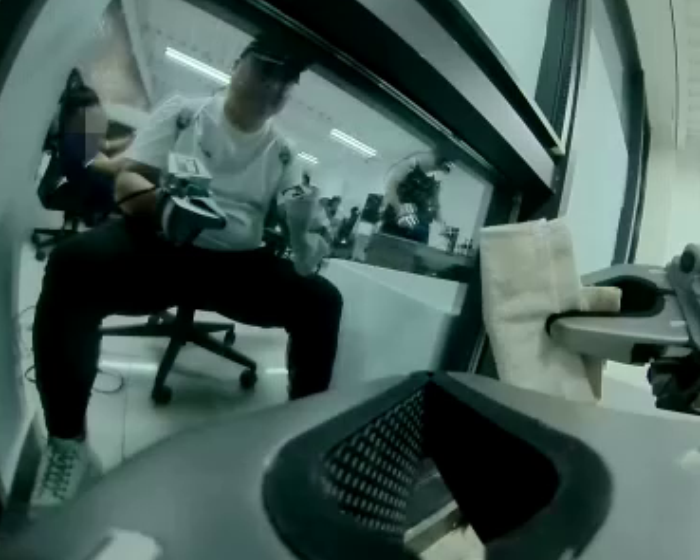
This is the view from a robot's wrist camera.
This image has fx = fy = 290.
viewer distance to pixel (600, 285): 17.4 centimetres
viewer distance to pixel (526, 247): 16.9 centimetres
viewer distance to the cloth at (528, 295): 17.1 centimetres
viewer distance to pixel (609, 325): 14.1 centimetres
viewer distance to pixel (585, 361): 16.6 centimetres
viewer distance to pixel (391, 382): 10.4 centimetres
the cloth at (528, 295) distance from pixel (600, 285): 7.7 centimetres
nearest to cam (pixel (566, 420)|pixel (391, 403)): Pixel (566, 420)
